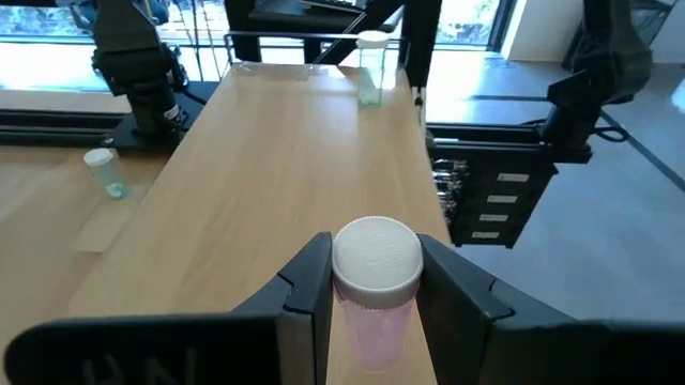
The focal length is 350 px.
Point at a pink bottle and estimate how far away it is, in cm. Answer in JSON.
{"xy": [377, 245], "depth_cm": 10.4}
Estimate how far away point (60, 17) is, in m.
2.937
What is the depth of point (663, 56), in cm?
282.3
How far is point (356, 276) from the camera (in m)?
0.096
